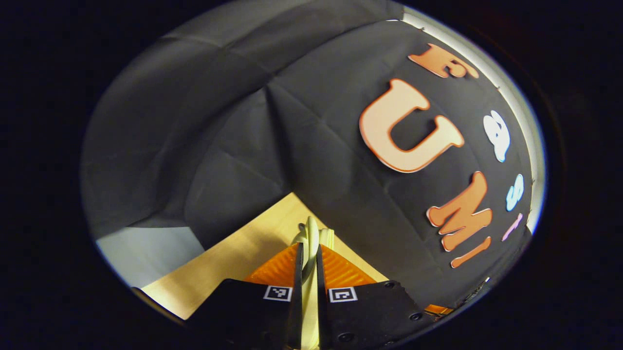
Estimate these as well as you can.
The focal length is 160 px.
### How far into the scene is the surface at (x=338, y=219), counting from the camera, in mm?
696 millimetres

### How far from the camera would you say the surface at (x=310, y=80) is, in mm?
492 millimetres

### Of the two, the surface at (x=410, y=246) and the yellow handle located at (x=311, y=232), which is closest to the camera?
the yellow handle located at (x=311, y=232)

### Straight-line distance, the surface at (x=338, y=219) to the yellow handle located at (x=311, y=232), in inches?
23 inches

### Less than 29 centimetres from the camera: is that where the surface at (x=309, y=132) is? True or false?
false

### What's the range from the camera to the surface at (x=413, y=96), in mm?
392 millimetres

